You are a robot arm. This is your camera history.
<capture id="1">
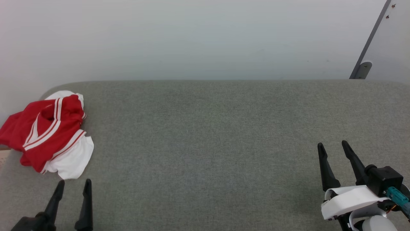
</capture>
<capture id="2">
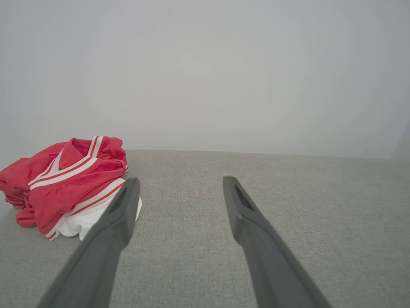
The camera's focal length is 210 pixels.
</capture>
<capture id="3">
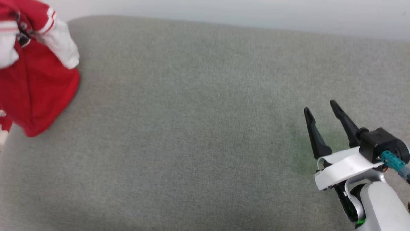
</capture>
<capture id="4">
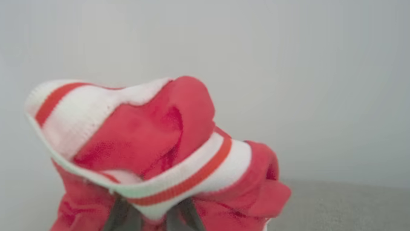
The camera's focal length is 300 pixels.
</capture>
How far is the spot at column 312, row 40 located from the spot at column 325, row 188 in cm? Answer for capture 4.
20.4

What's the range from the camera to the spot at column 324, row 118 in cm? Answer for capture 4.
48.1

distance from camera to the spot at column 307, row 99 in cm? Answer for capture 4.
46.4

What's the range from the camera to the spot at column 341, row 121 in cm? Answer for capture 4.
48.1

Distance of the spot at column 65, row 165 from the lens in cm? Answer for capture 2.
27.1

